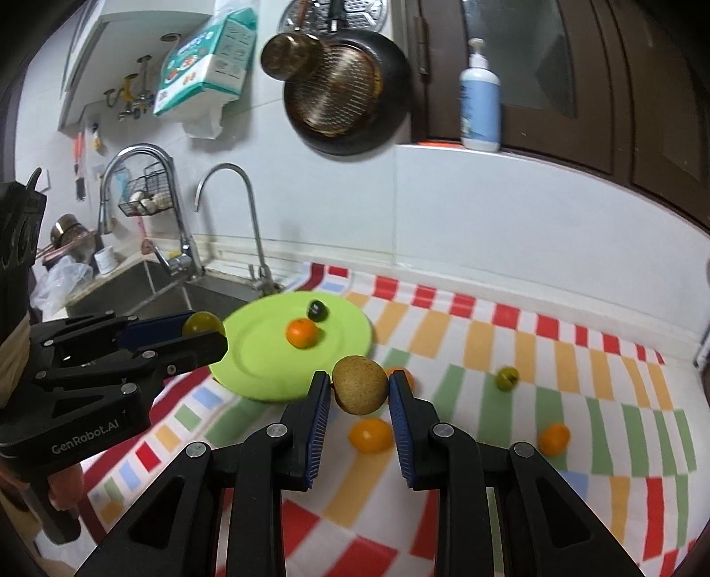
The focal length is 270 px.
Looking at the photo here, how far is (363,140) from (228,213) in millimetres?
405

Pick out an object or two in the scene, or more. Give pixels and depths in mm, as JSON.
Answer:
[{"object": "small dark fruit", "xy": [318, 310], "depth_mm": 386}, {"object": "striped cloth", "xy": [488, 399], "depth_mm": 269}, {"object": "round brown fruit", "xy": [359, 385], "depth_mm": 109}]

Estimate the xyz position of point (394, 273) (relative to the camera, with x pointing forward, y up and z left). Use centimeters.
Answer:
(46.3, 5.5, -6.0)

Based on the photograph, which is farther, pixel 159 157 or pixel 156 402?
pixel 159 157

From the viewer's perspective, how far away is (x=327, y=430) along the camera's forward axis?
0.818 ft

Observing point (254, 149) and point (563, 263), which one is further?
point (254, 149)

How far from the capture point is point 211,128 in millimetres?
418

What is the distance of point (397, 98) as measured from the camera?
30.0 centimetres

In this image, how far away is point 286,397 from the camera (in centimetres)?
26.3

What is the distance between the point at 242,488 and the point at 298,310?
1.224 ft

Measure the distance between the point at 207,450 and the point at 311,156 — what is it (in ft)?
1.57

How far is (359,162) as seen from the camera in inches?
15.84

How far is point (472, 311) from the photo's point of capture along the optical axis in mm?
407

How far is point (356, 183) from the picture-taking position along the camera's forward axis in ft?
1.39

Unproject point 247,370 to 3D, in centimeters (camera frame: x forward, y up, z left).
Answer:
(31.2, -8.0, 13.7)

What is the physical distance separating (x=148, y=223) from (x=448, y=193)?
3.630ft

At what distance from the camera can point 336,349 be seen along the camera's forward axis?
13.50 inches

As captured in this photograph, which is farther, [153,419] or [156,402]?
[156,402]
